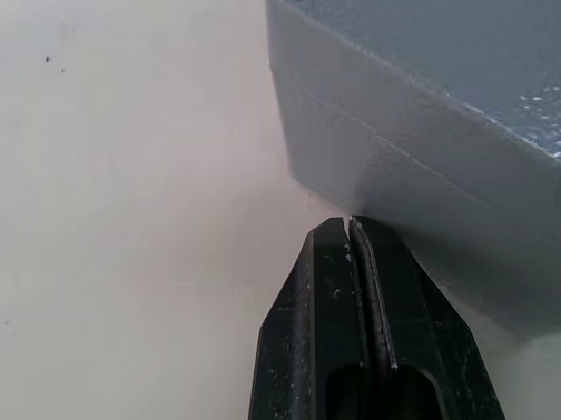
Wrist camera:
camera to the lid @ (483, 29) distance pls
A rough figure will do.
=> 0.06 meters
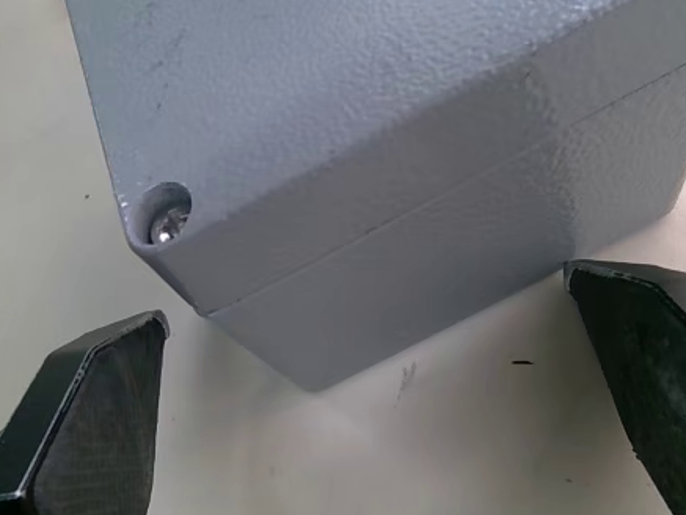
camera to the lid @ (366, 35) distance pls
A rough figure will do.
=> 0.07 meters
